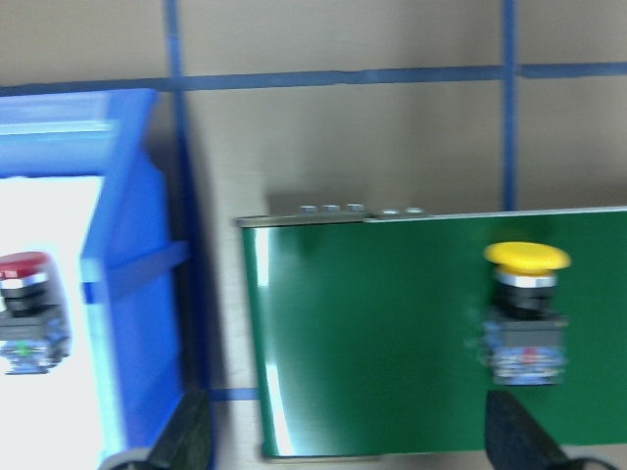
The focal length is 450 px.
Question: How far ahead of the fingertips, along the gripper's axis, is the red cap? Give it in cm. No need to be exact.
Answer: The red cap is 13 centimeters ahead.

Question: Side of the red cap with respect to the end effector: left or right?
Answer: Pretty sure it's left.

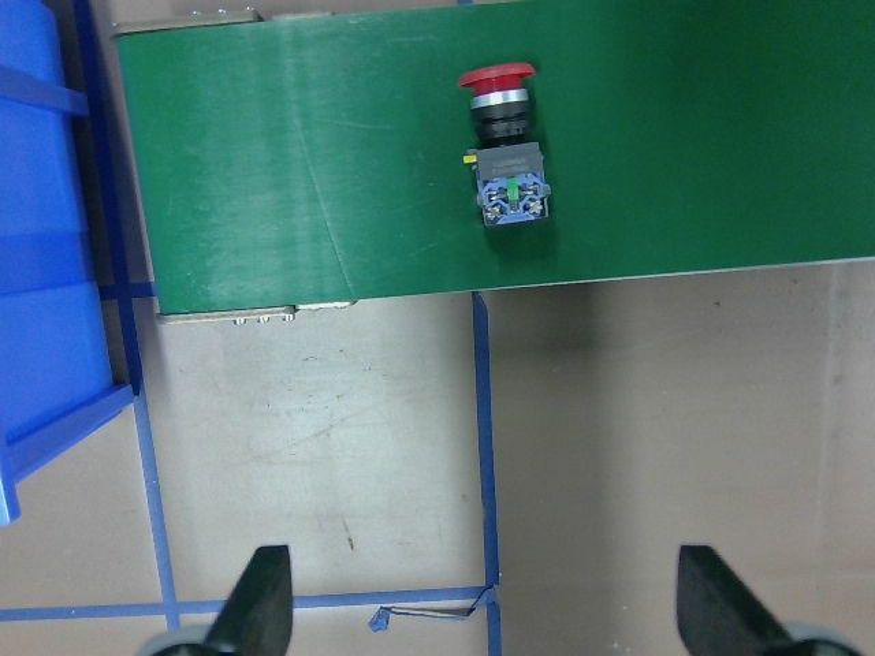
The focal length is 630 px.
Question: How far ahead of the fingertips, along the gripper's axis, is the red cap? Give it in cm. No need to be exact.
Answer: The red cap is 19 centimeters ahead.

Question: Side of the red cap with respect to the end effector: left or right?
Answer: Pretty sure it's right.

